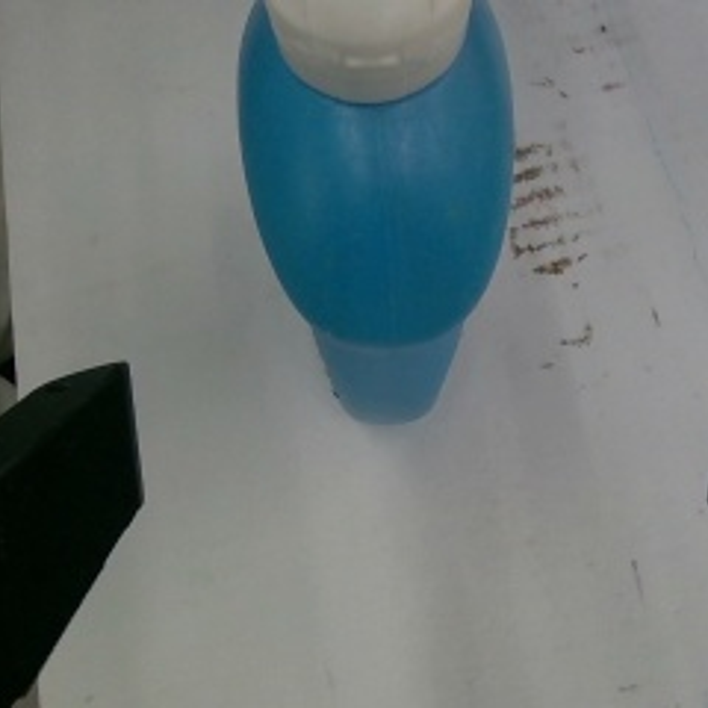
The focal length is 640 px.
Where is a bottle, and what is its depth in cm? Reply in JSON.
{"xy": [376, 110], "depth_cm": 10.5}
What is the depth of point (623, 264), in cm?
27.8
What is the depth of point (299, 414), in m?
0.270
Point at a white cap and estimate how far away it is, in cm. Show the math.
Position in the image: (367, 48)
Endpoints: (284, 51), (458, 51)
Apparent span = 458 - 284 = 174 px
Physical span ~ 2.7 cm
Depth = focal length * physical span / apparent span = 640 * 2.7 / 174 = 9.9 cm
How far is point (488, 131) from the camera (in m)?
0.113
